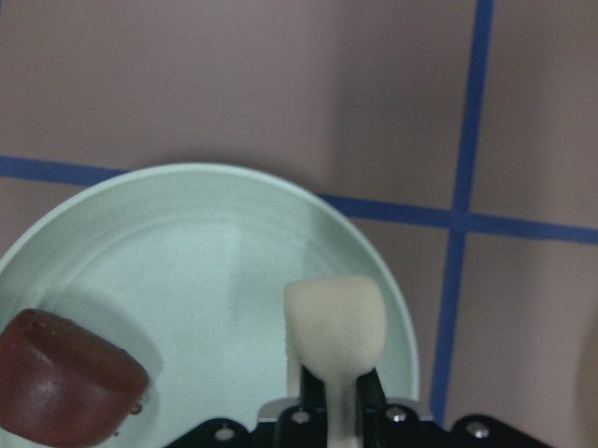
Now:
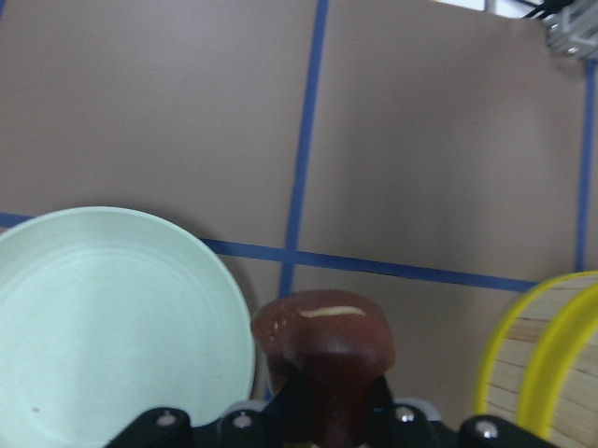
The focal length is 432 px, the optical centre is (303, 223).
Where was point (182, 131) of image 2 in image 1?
[311, 40]
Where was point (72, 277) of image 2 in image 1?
[175, 254]
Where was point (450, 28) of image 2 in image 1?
out of view
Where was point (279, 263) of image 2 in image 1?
[445, 230]
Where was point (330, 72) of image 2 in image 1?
out of view
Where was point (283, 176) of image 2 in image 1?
[452, 107]
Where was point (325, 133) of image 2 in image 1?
[510, 42]
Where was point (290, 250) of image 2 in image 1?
[459, 213]
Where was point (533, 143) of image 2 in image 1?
out of view
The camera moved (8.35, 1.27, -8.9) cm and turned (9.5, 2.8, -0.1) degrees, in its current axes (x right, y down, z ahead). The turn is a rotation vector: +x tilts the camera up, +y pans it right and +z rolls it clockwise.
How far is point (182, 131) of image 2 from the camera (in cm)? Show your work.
In image 1: (311, 40)
Lens distortion: small
With the camera's turn undone = (311, 40) rotated by (-9.5, -2.8, 0.1) degrees = (290, 120)
Parallax in x = 290 − 182 = 108 px
Pixels from centre = 290 − 303 = -13 px
Depth = (focal length × move right − pixels from centre × move ahead) / parallax = (432 × 8.35 − (-13) × (-8.9)) / 108 = (3607.2 − 115.7) / 108 = 3491.5 / 108 = 32.3 cm
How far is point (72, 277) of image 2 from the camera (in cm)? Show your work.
In image 1: (175, 254)
Lens distortion: small
With the camera's turn undone = (175, 254) rotated by (-9.5, -2.8, 0.1) degrees = (148, 328)
Parallax in x = 148 − 72 = 76 px
Pixels from centre = 148 − 303 = -155 px
Depth = (focal length × move right − pixels from centre × move ahead) / parallax = (432 × 8.35 − (-155) × (-8.9)) / 76 = (3607.2 − 1379.5) / 76 = 2227.7 / 76 = 29.3 cm
